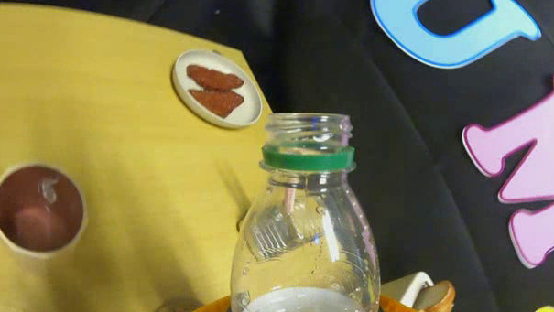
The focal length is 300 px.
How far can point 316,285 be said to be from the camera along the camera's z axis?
0.090 metres

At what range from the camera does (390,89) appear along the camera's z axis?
0.539m

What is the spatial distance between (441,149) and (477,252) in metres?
0.239

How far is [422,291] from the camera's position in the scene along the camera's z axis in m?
0.325

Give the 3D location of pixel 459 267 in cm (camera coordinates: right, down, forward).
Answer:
(34.7, 24.3, 46.1)

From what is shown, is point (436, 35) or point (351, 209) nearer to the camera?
point (351, 209)

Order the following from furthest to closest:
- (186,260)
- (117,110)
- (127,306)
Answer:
1. (117,110)
2. (186,260)
3. (127,306)

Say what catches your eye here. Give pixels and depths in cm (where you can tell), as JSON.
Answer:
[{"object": "green neck ring", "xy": [309, 159]}, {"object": "yellow wooden table", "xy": [82, 102], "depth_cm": 36.9}]

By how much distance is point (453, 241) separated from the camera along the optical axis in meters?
0.470

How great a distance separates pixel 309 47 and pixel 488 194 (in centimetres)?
51.8

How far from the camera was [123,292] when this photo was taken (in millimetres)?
253

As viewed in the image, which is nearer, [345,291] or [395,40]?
[345,291]

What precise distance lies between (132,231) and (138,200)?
0.051m

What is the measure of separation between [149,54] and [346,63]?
0.409 m

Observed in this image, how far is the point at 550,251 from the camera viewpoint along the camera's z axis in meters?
0.353

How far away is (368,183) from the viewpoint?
0.572 m

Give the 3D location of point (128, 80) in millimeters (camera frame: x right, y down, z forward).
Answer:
(-260, -153, 464)

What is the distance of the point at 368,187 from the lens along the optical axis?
572mm
